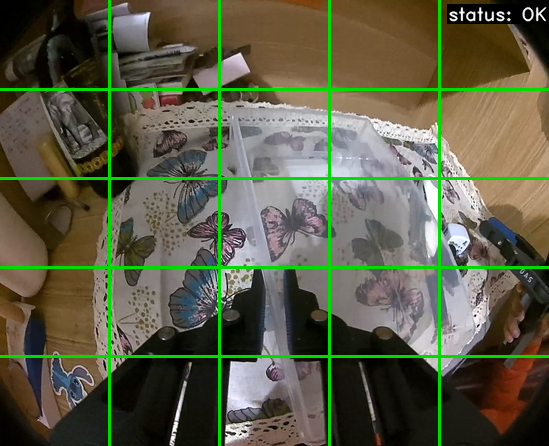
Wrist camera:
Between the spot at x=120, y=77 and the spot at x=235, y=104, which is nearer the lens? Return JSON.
{"value": "spot at x=120, y=77"}

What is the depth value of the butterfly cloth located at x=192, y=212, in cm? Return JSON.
{"value_cm": 19.5}

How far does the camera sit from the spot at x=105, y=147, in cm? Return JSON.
{"value_cm": 15.2}

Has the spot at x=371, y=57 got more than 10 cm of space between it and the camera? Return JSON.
{"value": true}

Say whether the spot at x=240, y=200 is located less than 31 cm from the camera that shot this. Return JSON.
{"value": true}

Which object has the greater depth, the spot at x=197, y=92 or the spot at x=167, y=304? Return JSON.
{"value": "spot at x=197, y=92"}

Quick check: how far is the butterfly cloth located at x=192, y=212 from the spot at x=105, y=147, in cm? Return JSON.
{"value_cm": 12.0}

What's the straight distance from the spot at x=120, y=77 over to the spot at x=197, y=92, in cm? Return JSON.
{"value_cm": 11.5}

